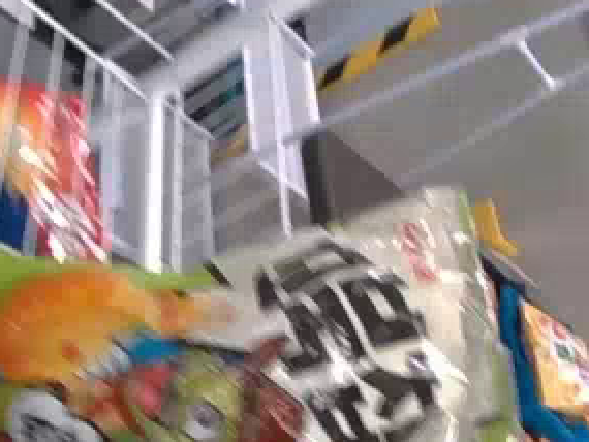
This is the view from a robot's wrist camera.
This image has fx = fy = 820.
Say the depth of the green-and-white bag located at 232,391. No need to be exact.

28cm

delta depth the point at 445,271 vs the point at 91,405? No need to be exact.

4cm

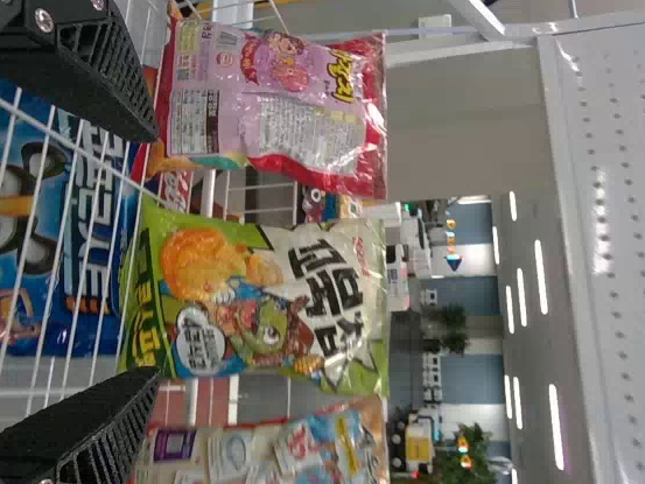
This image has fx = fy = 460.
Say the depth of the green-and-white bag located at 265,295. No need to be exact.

37cm

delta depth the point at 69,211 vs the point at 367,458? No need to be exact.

5cm

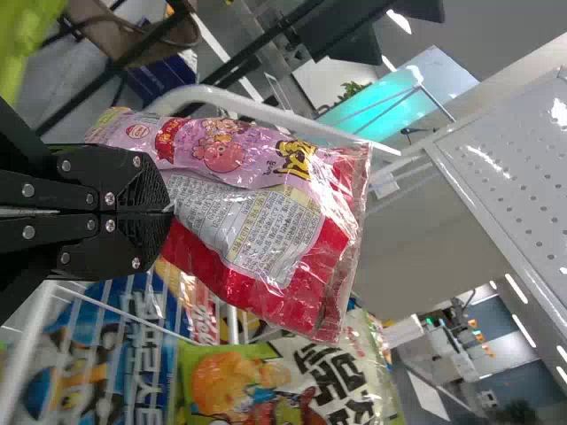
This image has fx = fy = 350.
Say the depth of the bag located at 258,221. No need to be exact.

17cm

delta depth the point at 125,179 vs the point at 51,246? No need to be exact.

3cm

